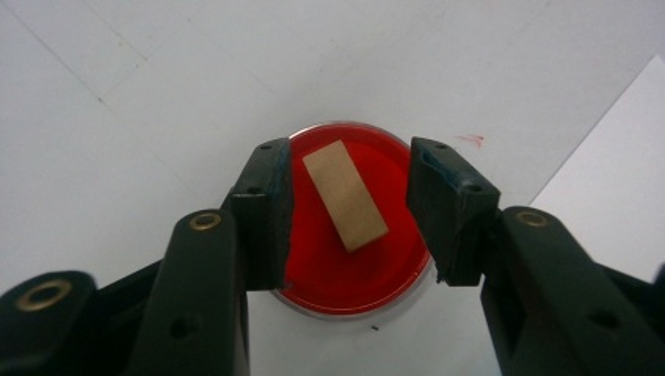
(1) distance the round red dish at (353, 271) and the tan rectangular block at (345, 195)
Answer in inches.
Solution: 1.4
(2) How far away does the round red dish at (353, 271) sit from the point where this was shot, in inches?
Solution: 5.1
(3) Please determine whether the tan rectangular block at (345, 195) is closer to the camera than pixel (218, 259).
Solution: no
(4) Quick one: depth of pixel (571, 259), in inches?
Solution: 2.5
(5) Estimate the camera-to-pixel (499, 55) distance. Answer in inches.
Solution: 6.3
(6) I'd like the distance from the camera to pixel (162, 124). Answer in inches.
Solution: 6.4
